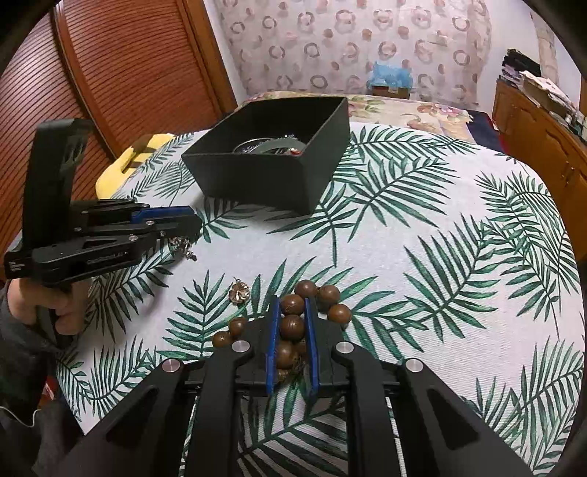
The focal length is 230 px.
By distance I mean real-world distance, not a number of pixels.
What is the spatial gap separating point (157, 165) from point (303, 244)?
33.7cm

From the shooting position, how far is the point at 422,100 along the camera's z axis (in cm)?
137.7

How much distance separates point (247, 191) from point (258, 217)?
0.081 feet

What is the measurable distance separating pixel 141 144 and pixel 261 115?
0.591 m

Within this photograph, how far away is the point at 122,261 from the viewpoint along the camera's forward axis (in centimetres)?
11.8

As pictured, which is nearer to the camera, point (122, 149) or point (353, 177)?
point (353, 177)

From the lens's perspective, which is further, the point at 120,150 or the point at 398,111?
the point at 398,111

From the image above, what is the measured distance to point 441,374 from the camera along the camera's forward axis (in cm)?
9.3

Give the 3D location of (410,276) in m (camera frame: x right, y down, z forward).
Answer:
(0.078, 0.019, 0.134)

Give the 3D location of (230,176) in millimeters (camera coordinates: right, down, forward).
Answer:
(-53, -61, 182)

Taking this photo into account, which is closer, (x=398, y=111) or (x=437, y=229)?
(x=437, y=229)

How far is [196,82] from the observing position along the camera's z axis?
3.013 ft

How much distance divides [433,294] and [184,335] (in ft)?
0.569

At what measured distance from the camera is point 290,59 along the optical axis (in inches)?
58.43

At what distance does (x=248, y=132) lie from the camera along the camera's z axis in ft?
0.841

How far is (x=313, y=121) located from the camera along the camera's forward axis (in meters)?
0.230

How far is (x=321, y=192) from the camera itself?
19.1 centimetres

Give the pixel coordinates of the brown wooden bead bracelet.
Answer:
[292,325]
